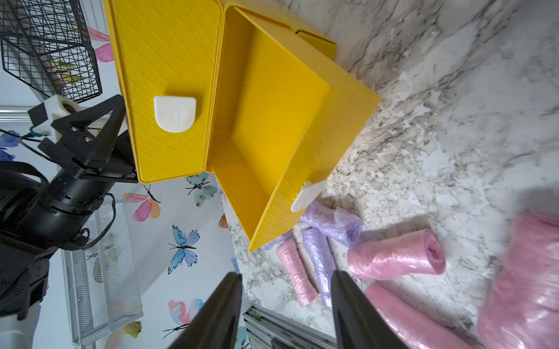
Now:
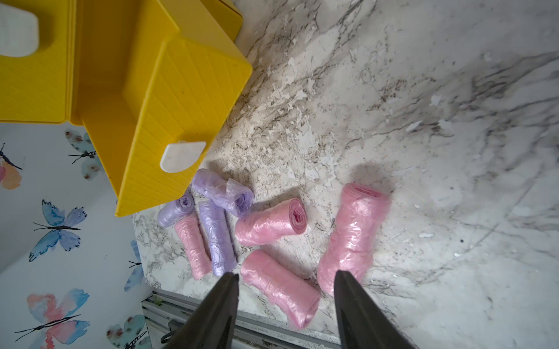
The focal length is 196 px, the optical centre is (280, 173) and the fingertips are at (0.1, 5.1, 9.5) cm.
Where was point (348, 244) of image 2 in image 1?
[541, 299]
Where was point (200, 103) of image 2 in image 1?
[330, 145]
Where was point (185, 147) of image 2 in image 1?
[312, 188]
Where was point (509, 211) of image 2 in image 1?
out of view
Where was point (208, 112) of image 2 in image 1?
[333, 151]
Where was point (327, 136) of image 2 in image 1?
[470, 153]
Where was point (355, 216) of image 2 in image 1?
[553, 262]
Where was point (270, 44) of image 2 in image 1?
[372, 64]
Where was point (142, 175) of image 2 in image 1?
[273, 216]
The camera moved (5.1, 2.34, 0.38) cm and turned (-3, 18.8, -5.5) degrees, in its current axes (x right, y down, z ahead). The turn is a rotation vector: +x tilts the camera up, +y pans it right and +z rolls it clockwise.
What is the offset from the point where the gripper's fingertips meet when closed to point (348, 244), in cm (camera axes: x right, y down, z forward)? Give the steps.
Match in image 1: (541, 299)
Lens distortion: small
Corrected for the turn = (541, 299) rotated by (3, -18.8, 5.5) degrees = (402, 269)
Disparity in x = 402 − 348 = 54 px
Pixels from centre = 402 − 280 = 122 px
Depth = (focal length × move right − pixels from centre × move ahead) / disparity = (196 × 5.1 − 122 × 0.38) / 54 = (999.6 − 46.36) / 54 = 953.24 / 54 = 17.7 cm
Right of the camera ≈ 6.2 cm
Down from the camera ≈ 6.0 cm
Offset = (right, down, depth) − fingertips = (6.2, 6.0, 17.7) − (0.1, 5.1, 9.5) = (6.1, 0.9, 8.2) cm
Would closing now pinch that exact spot? no
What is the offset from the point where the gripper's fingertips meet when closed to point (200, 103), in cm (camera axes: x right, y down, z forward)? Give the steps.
Match in image 1: (330, 145)
Lens distortion: small
Corrected for the turn = (330, 145) rotated by (3, -18.8, 5.5) degrees = (268, 137)
Disparity in x = 268 − 200 = 68 px
Pixels from centre = 268 − 280 = -12 px
Depth = (focal length × move right − pixels from centre × move ahead) / disparity = (196 × 5.1 − (-12) × 0.38) / 68 = (999.6 − (-4.56)) / 68 = 1004.16 / 68 = 14.8 cm
Right of the camera ≈ -6.0 cm
Down from the camera ≈ -4.9 cm
Offset = (right, down, depth) − fingertips = (-6.0, -4.9, 14.8) − (0.1, 5.1, 9.5) = (-6.1, -10.0, 5.3) cm
Would closing now pinch that exact spot? no
